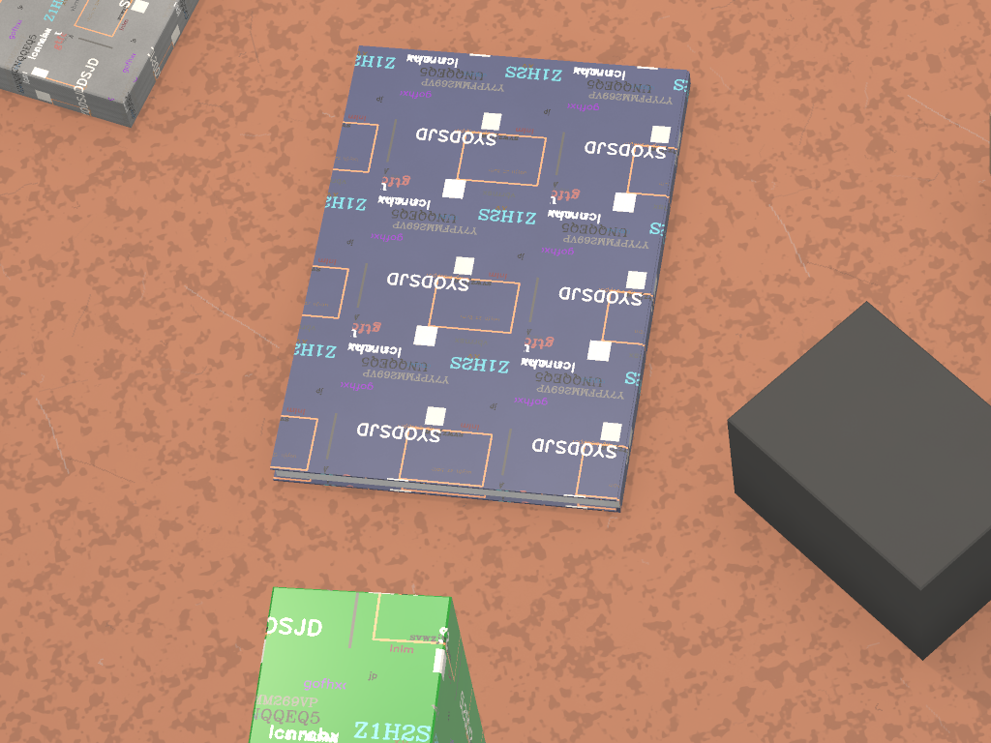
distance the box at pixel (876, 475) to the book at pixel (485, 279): 0.2 m
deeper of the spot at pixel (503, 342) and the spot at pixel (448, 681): The spot at pixel (503, 342)
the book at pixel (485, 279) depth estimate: 1.9 m
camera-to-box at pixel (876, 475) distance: 1.8 m
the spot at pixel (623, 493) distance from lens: 1.9 m
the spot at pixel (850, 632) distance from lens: 1.8 m
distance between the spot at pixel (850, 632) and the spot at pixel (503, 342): 0.2 m
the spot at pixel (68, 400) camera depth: 1.9 m
